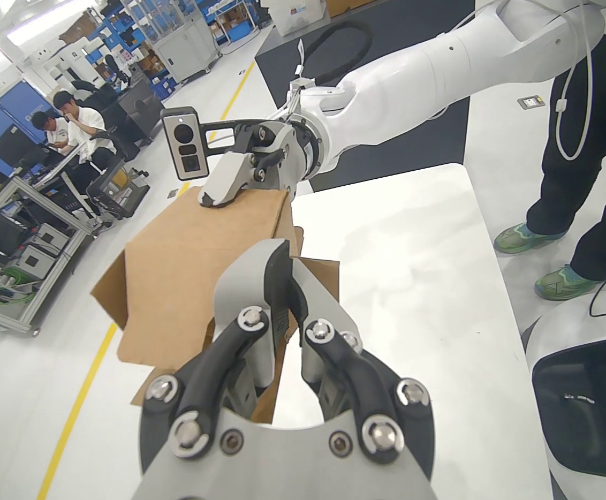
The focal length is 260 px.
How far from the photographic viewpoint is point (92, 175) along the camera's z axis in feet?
8.430

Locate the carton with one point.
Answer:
(193, 256)

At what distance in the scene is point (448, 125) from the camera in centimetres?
114.5

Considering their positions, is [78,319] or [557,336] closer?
[557,336]

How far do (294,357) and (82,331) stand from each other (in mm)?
2226

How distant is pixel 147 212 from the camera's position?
253.1cm

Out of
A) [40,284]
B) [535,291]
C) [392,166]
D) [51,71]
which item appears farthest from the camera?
[51,71]

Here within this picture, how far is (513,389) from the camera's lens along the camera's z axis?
13.51 inches

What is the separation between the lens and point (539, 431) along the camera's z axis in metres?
0.305

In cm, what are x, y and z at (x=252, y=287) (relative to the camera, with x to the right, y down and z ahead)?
(-1.9, 1.5, 9.7)

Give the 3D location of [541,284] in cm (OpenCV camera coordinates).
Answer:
(90.4, 12.9, 96.7)

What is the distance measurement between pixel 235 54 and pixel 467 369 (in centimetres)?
632.9

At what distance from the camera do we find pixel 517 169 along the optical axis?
1.352 metres

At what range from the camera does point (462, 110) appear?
3.553 ft

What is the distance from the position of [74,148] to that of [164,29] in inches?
157.08

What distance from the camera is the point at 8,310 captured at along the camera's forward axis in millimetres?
1931

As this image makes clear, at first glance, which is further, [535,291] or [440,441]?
[535,291]

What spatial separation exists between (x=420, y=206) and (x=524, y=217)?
3.245ft
